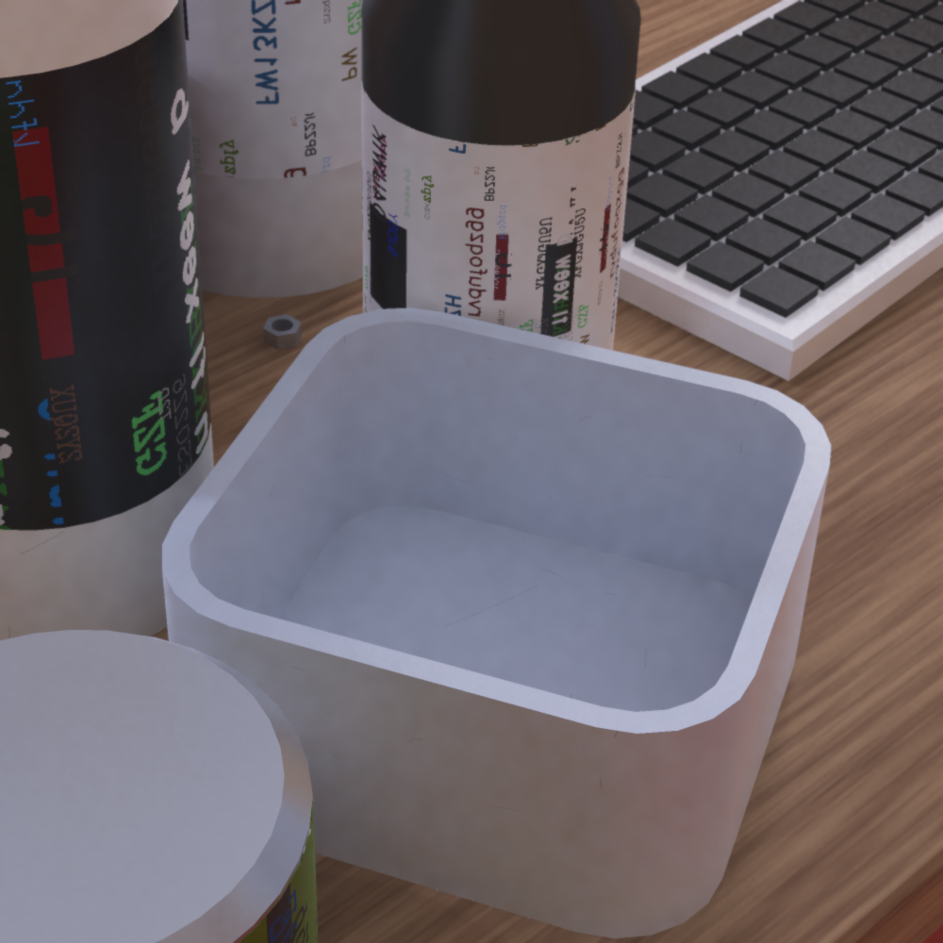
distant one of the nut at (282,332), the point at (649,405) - the nut at (282,332)
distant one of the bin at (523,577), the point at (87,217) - the bin at (523,577)
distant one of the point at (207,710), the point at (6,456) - the point at (6,456)
